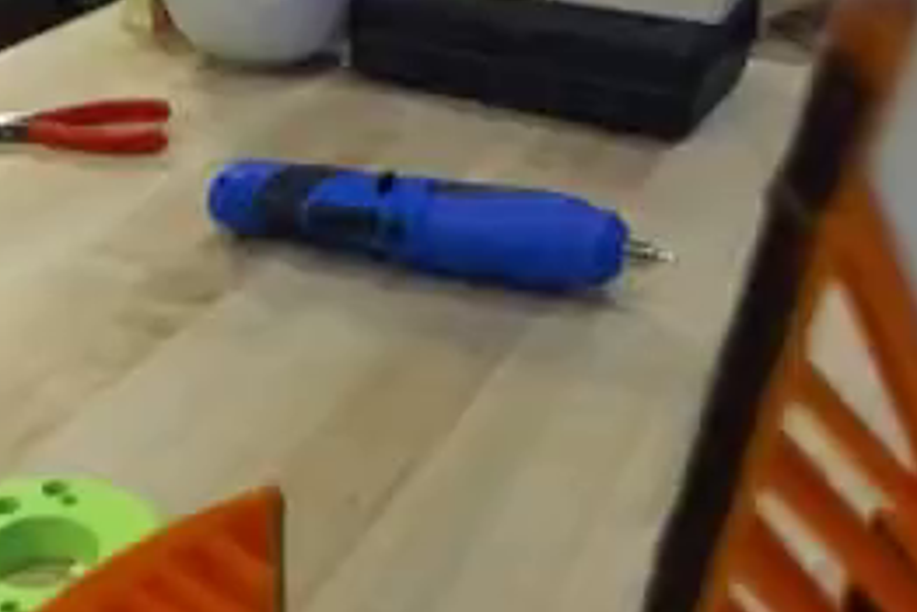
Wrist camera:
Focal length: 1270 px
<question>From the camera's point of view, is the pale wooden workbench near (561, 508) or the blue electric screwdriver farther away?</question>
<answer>blue electric screwdriver</answer>
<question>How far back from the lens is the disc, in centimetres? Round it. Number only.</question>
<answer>44</answer>
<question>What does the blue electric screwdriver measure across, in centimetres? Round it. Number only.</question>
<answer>5</answer>
